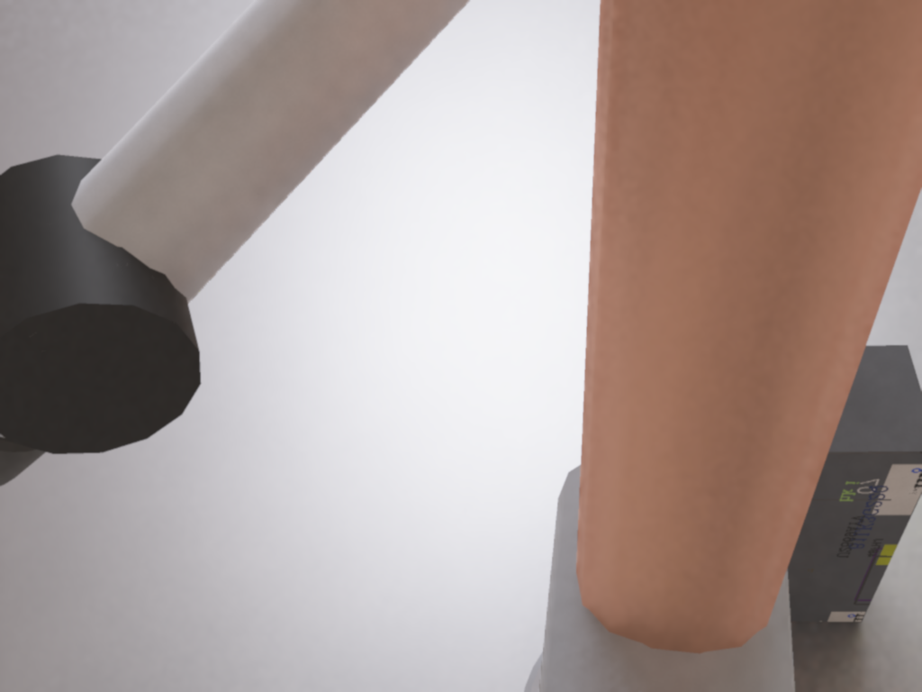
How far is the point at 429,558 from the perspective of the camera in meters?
0.65

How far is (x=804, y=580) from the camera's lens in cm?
56.4

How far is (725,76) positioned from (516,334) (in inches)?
22.06

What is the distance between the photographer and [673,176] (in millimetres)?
226

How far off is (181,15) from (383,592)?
0.70 m

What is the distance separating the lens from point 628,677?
0.38 metres

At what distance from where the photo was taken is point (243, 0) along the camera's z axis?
108.9cm

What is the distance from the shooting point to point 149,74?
1.01 metres

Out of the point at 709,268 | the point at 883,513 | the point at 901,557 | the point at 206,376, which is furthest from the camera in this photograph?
the point at 206,376

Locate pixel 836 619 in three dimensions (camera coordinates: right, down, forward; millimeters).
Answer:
(213, 155, 596)

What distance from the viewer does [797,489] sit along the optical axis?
12.41 inches

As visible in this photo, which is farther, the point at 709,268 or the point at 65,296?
the point at 65,296

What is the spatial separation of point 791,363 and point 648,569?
0.374 feet

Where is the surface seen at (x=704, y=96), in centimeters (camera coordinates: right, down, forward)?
(4.8, -4.9, 20.7)

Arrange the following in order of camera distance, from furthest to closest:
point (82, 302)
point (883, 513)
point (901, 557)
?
1. point (901, 557)
2. point (883, 513)
3. point (82, 302)

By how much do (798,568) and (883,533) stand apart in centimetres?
5.0

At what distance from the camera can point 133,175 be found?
0.32 meters

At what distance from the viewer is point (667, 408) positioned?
0.28 meters

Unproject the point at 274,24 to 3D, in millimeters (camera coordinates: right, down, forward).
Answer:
(-58, -100, 327)

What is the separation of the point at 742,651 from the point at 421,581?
0.28 meters

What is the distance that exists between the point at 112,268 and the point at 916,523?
1.697 feet

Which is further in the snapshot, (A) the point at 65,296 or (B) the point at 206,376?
(B) the point at 206,376

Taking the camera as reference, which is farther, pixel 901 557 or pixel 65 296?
pixel 901 557
